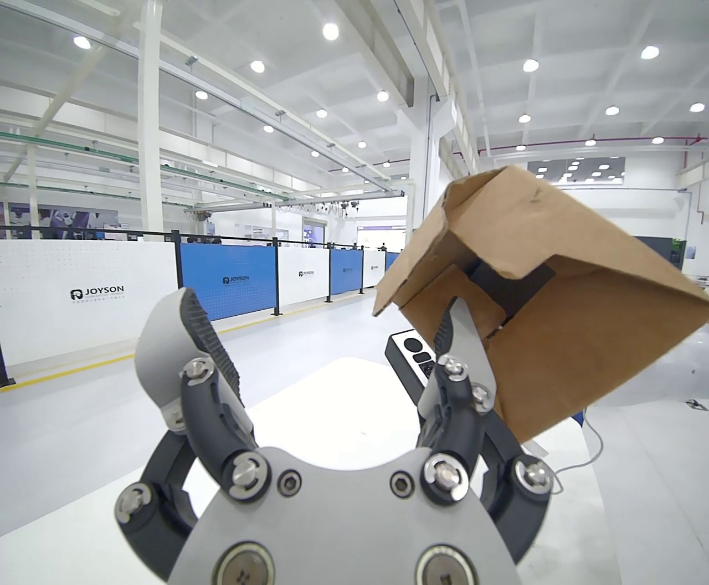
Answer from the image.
How far back from the lens is the point at 191,212, in metres? -> 6.74
Give me the range from the camera to the point at 563,495. (Unit: metres) -> 0.35
For my depth test, please say which of the point at 262,339 and the point at 316,31 is the farther object. -> point at 316,31
For the point at 363,277 and the point at 306,112, which is farther from the camera? -> point at 306,112
In the actual world, the point at 191,212 is how far from the point at 262,339, in metres? -> 5.65
please estimate depth for the point at 288,85
(Unit: metres) -> 5.89
